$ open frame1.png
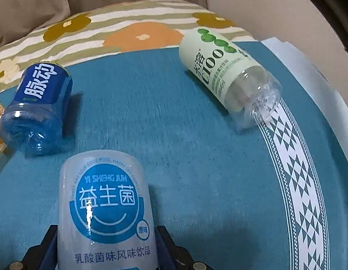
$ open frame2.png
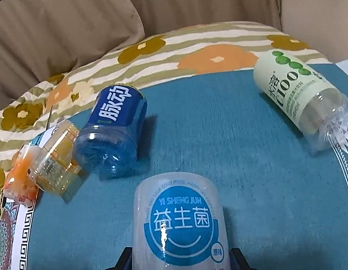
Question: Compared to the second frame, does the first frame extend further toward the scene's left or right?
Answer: right

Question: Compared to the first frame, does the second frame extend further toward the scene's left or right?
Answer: left

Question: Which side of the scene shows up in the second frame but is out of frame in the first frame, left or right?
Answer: left

